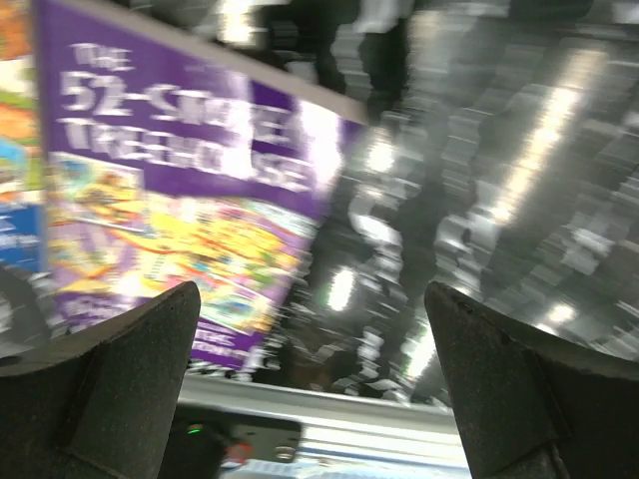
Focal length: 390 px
Prompt: Please determine how far apart the spot at pixel 497,406 and the spot at pixel 607,248 are.
(A) 1773 mm
(B) 200 mm
(C) 414 mm
(D) 856 mm
Response: B

Prompt: Tell me how much more distant the spot at pixel 373,328 is than the spot at pixel 486,173.
(A) 32 mm
(B) 74 mm
(C) 49 mm
Response: B

Prompt: Determine the distance from the spot at pixel 580,228 to the spot at pixel 373,328.
(A) 147 mm
(B) 72 mm
(C) 103 mm
Response: A

Prompt: Please give distance of the spot at pixel 486,173 from the spot at pixel 112,32.
(A) 542 mm
(B) 918 mm
(C) 320 mm
(D) 189 mm
Response: D

Prompt: Tell me which of the spot at pixel 112,32 and the spot at pixel 607,248 sits nearer to the lens.
(A) the spot at pixel 112,32
(B) the spot at pixel 607,248
Response: A

Prompt: Estimate the distance from the camera to the spot at pixel 216,178.
(A) 59 mm
(B) 189 mm
(C) 106 mm
Response: B

